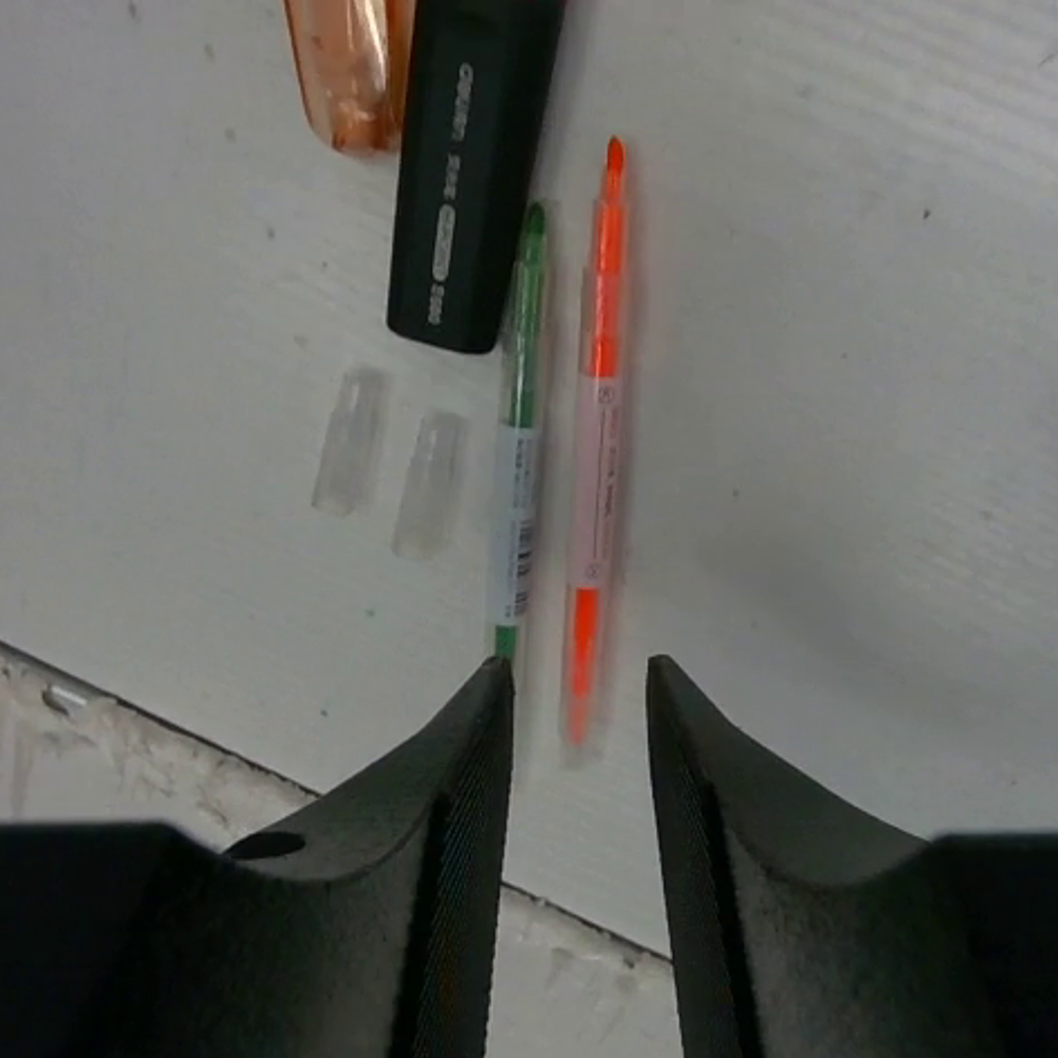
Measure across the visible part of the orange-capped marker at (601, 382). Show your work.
Real span: about 13.9 cm
Opposite edges: (583, 743), (614, 139)
Apparent span = sqrt((614 - 583)^2 + (743 - 139)^2) = 605 px
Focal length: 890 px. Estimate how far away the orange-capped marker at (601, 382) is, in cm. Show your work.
Distance = focal length * real span / apparent span = 890 * 13.9 / 605 = 20.4 cm
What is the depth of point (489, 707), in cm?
11.9
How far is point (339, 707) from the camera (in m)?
0.237
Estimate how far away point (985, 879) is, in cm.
3.3
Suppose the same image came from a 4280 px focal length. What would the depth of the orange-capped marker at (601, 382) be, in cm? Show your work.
Distance = focal length * real span / apparent span = 4280 * 13.9 / 605 = 98.3 cm
